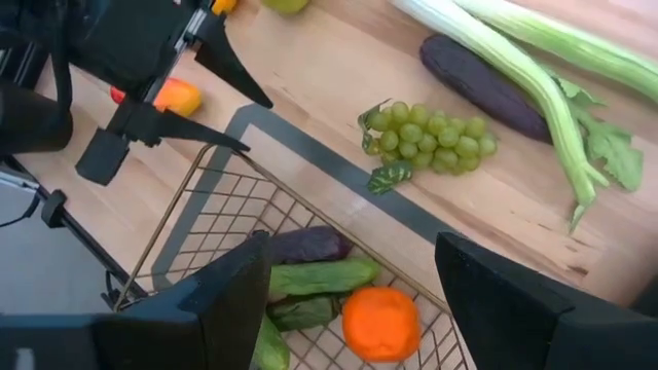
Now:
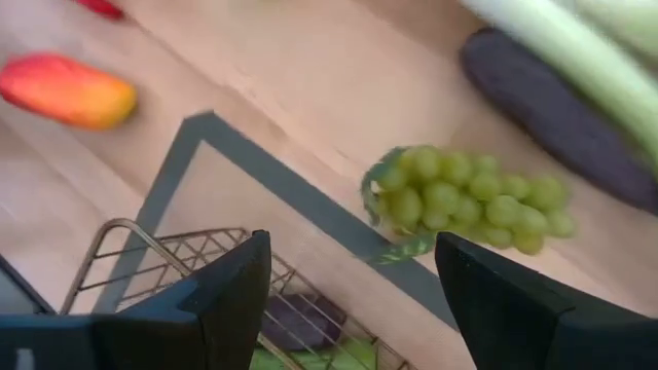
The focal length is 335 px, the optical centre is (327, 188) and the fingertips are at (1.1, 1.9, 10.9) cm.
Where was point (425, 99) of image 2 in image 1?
[401, 83]
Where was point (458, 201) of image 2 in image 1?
[420, 134]
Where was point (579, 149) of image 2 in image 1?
[497, 104]
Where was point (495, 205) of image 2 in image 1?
[443, 134]
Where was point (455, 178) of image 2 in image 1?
[418, 121]
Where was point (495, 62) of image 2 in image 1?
[441, 53]
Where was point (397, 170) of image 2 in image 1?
[380, 114]
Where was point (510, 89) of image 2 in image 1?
[452, 71]
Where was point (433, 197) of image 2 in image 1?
[404, 132]
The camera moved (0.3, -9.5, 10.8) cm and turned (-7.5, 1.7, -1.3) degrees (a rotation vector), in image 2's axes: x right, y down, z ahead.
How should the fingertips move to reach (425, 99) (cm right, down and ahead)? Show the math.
Match in image 1: (401, 83)
Lens distortion: small
Corrected for the turn = (401, 83) rotated by (7.5, -1.7, 1.3) degrees = (397, 35)
Parallax in y = 35 - 99 = -64 px
Pixels from centre = 35 - 188 = -153 px
Depth = (focal length * move down - pixels from centre * move ahead) / parallax = (335 * (-9.5) - (-153) * 10.8) / (-64) = (-3182.5 - (-1652.4)) / (-64) = -1530.1 / (-64) = 23.9 cm
Right of the camera = (x - centre x) * depth / focal length = (425 - 327) * 23.9 / 335 = 7.0 cm
Down from the camera = (y - centre y) * depth / focal length = (99 - 188) * 23.9 / 335 = -6.3 cm
Offset = (right, down, depth) - fingertips = (7.0, -6.3, 23.9) - (1.1, 1.9, 10.9) = (5.9, -8.2, 13.0) cm
Between the fingers? no
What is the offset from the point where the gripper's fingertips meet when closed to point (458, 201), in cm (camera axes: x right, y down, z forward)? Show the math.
Match in image 1: (420, 134)
Lens distortion: small
Corrected for the turn = (420, 134) rotated by (7.5, -1.7, 1.3) degrees = (414, 90)
Parallax in y = 90 - 201 = -111 px
Pixels from centre = 90 - 188 = -98 px
Depth = (focal length * move down - pixels from centre * move ahead) / parallax = (335 * (-9.5) - (-98) * 10.8) / (-111) = (-3182.5 - (-1058.4)) / (-111) = -2124.1 / (-111) = 19.1 cm
Right of the camera = (x - centre x) * depth / focal length = (458 - 327) * 19.1 / 335 = 7.5 cm
Down from the camera = (y - centre y) * depth / focal length = (201 - 188) * 19.1 / 335 = 0.7 cm
Offset = (right, down, depth) - fingertips = (7.5, 0.7, 19.1) - (1.1, 1.9, 10.9) = (6.4, -1.2, 8.2) cm
Between the fingers? no
